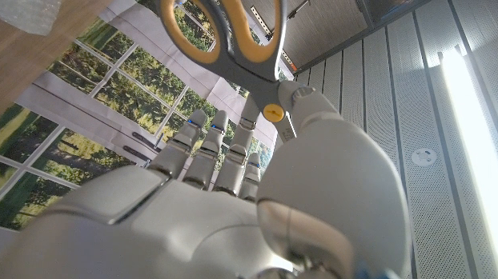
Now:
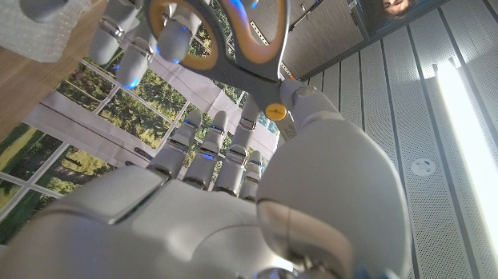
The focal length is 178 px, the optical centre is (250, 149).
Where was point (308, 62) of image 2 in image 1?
[310, 51]
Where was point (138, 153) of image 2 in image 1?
[136, 138]
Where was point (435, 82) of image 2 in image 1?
[440, 71]
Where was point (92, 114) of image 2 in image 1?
[88, 97]
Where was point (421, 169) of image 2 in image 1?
[421, 159]
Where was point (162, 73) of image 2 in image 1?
[160, 56]
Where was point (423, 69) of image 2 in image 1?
[427, 57]
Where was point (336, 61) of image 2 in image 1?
[338, 49]
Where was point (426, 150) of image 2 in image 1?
[427, 140]
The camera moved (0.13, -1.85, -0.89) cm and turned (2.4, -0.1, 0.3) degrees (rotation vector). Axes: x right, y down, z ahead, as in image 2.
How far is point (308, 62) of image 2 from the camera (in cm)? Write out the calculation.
Same point in image 1: (310, 51)
Lens distortion: small, but non-square pixels can throw off triangulation
Depth ≈ 216.6 cm
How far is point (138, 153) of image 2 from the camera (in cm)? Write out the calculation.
Same point in image 1: (136, 138)
Lens distortion: small
With the camera's turn undone = (136, 138) rotated by (-2.4, 0.1, -0.3) degrees = (137, 146)
Parallax in y = 146 − 153 = -7 px, too small to triangulate
Depth ≈ 57.8 cm
